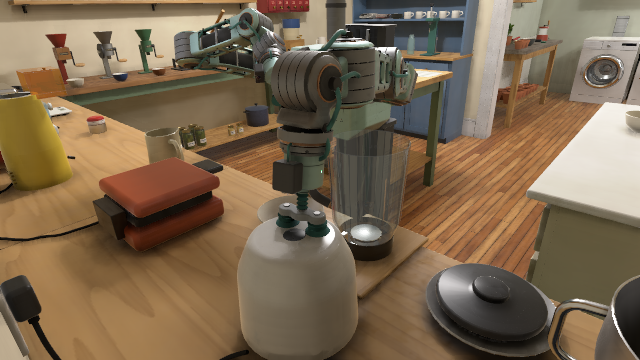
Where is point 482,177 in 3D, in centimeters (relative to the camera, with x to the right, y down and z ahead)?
(135.3, -2.1, 307.4)

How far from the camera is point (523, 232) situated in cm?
231.2

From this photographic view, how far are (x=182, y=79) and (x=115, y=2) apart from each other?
719mm

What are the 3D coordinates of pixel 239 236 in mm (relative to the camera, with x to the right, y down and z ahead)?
(-165, 116, 757)

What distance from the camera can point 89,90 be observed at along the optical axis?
2490 millimetres

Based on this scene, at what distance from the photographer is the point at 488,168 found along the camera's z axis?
127.59 inches

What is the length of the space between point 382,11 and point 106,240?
4.22 m

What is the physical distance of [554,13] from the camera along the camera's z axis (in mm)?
5630

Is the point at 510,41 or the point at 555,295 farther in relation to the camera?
the point at 510,41

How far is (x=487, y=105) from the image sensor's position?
3.81 m

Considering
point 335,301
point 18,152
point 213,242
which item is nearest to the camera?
point 335,301

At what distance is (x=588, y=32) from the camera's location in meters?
5.43

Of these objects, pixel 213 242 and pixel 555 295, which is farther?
pixel 555 295

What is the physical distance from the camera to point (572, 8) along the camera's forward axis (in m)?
5.46

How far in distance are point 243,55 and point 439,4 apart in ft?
10.76

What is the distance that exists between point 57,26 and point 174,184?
110.88 inches

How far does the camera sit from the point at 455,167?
328.2 centimetres

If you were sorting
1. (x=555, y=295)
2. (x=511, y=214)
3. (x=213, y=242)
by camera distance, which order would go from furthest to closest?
(x=511, y=214)
(x=555, y=295)
(x=213, y=242)

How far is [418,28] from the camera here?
4.03 metres

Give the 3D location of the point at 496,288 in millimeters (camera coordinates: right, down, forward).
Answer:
(249, 153, 521)

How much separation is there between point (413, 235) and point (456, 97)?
3.38m

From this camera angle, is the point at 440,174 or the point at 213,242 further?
the point at 440,174

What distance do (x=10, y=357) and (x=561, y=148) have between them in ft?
14.07
